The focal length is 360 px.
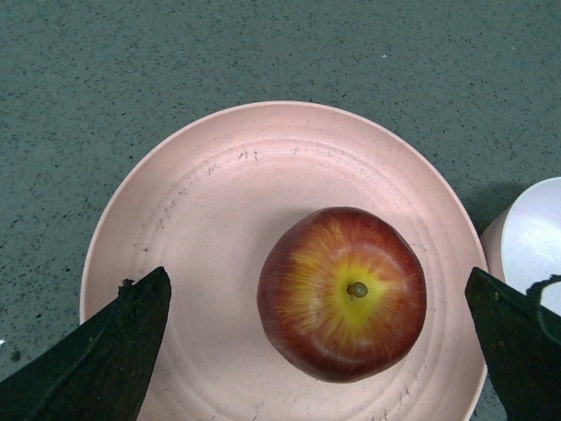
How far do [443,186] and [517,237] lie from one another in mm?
72

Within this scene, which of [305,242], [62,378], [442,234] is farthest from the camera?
[442,234]

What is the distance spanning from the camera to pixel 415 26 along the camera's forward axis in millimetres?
323

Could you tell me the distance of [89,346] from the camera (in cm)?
6.8

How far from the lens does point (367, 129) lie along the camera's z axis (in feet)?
0.77

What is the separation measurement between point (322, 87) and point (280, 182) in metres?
0.10

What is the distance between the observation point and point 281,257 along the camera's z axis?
0.16 m

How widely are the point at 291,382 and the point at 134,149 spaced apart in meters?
0.18

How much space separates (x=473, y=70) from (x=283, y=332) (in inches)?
11.62

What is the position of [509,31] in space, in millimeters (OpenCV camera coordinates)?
(220, -172, 341)

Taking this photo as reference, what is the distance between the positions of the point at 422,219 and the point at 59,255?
0.736 feet

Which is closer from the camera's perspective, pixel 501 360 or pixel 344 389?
pixel 501 360

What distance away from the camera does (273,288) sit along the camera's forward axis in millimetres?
153

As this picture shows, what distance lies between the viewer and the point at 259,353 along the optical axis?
0.647ft

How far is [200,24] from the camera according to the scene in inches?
11.25

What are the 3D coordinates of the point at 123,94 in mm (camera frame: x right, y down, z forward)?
(-111, -82, 251)

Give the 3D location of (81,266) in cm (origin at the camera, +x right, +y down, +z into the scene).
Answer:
(-11.6, 3.3, 20.5)

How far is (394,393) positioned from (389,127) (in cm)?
18.5

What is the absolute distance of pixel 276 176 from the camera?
233 mm

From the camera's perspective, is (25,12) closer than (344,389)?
No

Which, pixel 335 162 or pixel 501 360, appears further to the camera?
pixel 335 162

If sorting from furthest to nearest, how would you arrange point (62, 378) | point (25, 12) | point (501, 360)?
point (25, 12) > point (501, 360) > point (62, 378)

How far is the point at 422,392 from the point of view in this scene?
197 millimetres
